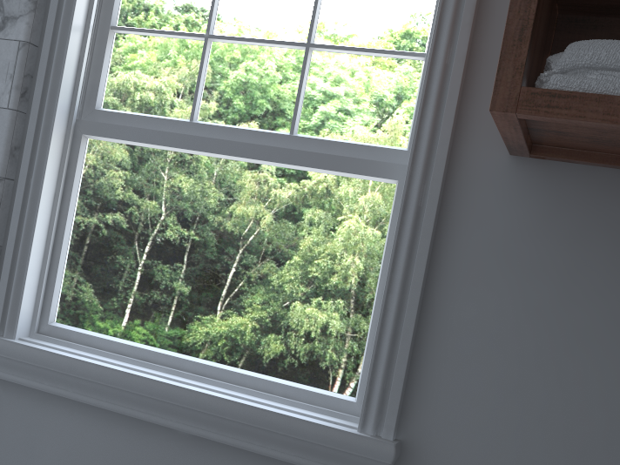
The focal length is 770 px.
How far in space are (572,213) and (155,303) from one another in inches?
503

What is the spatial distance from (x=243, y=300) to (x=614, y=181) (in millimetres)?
12613

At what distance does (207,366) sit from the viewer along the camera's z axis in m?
1.69

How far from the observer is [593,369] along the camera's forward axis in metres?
1.39

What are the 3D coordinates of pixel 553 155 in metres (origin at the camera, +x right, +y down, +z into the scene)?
(0.44, -0.14, 1.42)

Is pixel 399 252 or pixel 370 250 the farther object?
pixel 370 250

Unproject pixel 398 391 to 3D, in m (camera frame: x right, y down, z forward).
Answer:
(0.17, 0.31, 1.48)

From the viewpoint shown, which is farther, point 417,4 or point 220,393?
point 417,4

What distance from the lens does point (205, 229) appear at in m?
14.0

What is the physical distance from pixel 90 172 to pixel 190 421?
12971 mm

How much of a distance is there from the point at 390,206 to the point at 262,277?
105 inches

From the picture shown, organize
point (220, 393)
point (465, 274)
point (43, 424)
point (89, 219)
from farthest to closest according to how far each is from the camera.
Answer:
point (89, 219) → point (43, 424) → point (220, 393) → point (465, 274)

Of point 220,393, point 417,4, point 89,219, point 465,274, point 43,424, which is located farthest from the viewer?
point 417,4

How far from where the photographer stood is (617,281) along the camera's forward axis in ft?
4.57

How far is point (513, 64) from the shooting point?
113 centimetres

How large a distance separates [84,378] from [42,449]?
0.76 feet

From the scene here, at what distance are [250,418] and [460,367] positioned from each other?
0.43m

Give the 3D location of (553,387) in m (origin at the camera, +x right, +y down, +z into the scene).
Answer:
(0.45, 0.28, 1.41)

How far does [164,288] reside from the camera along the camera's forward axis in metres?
13.8

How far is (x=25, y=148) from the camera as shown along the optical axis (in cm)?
182

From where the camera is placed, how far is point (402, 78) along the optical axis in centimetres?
1467

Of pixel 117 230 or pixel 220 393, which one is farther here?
pixel 117 230

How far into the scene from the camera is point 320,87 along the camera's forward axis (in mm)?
14701
